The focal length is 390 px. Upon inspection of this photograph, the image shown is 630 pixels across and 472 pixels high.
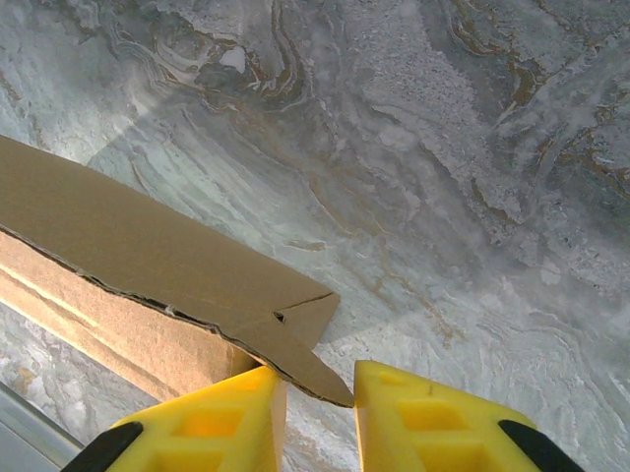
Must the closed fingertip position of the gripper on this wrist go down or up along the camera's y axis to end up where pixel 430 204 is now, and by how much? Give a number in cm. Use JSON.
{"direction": "up", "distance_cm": 5.6}

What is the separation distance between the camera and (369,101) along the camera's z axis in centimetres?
26.0

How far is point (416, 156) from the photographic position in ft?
0.819

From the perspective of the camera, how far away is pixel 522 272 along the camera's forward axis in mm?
230

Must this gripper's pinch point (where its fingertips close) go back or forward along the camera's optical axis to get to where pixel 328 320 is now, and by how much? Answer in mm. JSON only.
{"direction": "forward", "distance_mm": 145}

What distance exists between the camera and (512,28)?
0.818ft

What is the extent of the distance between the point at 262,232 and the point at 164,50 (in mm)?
163

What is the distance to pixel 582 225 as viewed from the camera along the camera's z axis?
0.748ft

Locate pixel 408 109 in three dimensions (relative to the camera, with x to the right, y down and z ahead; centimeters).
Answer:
(6.1, -8.4, 25.4)

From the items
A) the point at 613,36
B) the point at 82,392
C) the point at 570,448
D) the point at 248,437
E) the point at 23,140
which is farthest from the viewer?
the point at 23,140

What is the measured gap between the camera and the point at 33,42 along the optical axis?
12.34 inches

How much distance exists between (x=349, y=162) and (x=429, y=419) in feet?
0.665

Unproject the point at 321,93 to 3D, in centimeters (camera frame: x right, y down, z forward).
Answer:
(0.3, -9.9, 26.6)

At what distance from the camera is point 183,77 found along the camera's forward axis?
0.286 meters

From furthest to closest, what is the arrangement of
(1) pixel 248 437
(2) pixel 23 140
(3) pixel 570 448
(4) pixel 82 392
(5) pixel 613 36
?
(2) pixel 23 140 > (4) pixel 82 392 > (5) pixel 613 36 > (3) pixel 570 448 > (1) pixel 248 437

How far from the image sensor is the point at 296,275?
249 millimetres

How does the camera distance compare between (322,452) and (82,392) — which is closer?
(322,452)

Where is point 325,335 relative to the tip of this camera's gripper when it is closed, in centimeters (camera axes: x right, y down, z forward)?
(0.5, 2.8, 15.2)

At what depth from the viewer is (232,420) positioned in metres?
0.072

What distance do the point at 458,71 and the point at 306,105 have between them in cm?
10.3

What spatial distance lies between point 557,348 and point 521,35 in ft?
0.650

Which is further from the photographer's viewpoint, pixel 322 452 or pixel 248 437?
pixel 322 452

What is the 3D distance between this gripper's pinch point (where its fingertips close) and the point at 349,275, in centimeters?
15.6

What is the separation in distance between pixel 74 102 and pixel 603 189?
0.378 m

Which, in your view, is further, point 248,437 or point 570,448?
point 570,448

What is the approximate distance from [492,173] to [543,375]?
0.406 ft

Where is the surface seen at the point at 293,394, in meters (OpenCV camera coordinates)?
(-0.014, 0.101, 0.245)
